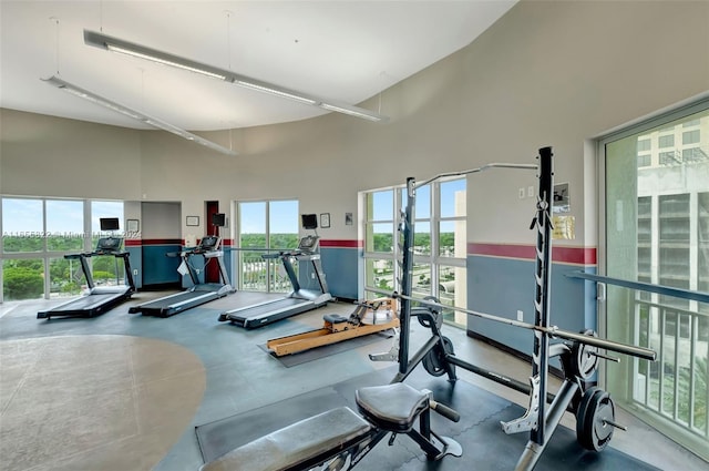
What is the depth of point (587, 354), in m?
2.20
